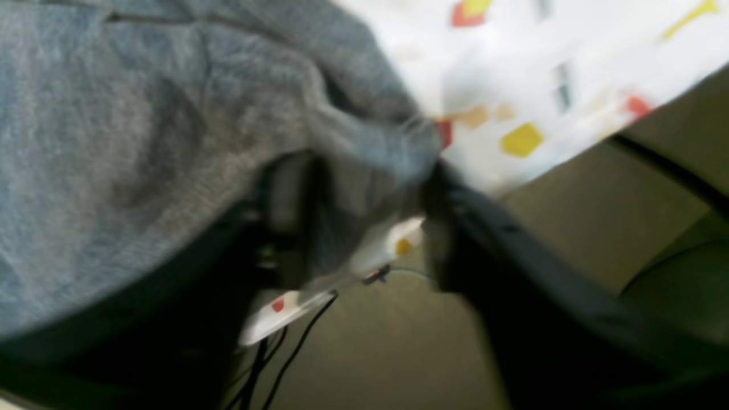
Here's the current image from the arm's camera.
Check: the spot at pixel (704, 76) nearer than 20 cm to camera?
yep
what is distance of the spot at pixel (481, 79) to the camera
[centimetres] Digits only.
10.3
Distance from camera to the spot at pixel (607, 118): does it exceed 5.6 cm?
yep
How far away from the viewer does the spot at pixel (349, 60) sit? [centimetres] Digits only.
9.2
